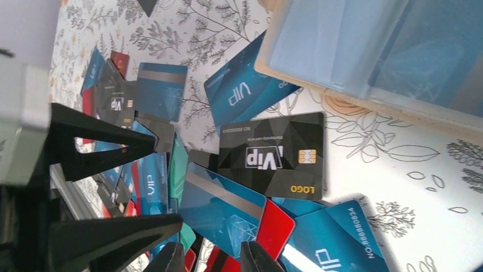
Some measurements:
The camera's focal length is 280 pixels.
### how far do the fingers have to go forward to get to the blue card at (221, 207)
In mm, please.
109

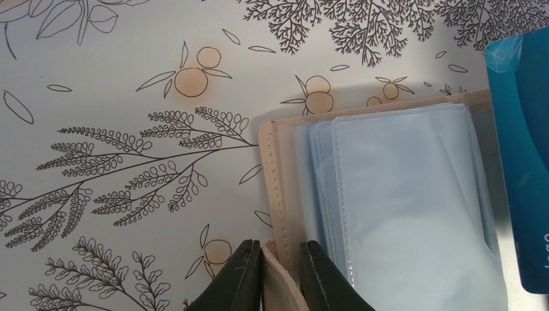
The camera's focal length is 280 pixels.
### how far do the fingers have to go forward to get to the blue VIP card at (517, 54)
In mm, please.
22

